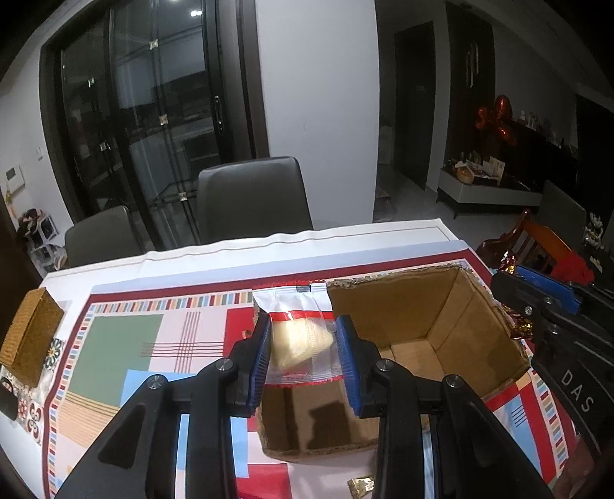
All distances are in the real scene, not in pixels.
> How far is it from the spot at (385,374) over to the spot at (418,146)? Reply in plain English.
roughly 311.8 centimetres
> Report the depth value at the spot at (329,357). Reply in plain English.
Around 11.2 centimetres.
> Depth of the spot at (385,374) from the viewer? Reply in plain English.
6.9 centimetres from the camera.
